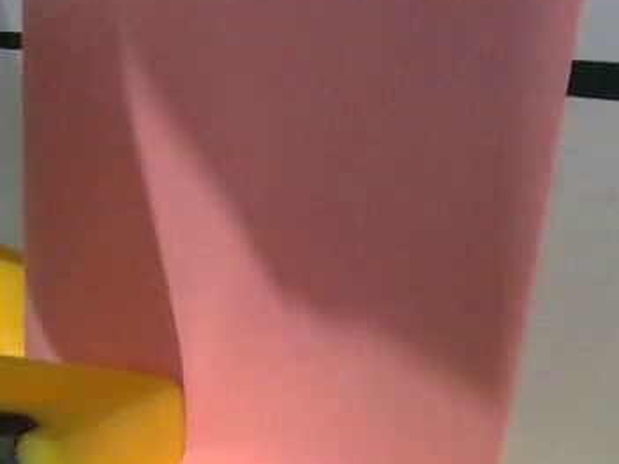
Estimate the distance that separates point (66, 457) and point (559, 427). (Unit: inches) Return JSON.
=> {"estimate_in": 2.3}
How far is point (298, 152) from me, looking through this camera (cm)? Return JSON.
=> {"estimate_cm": 10.3}
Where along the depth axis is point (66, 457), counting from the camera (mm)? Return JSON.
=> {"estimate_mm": 74}
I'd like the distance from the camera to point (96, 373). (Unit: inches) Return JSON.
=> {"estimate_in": 3.8}
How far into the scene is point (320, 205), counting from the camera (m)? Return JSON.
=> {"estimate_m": 0.102}
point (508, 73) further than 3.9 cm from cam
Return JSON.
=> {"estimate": true}
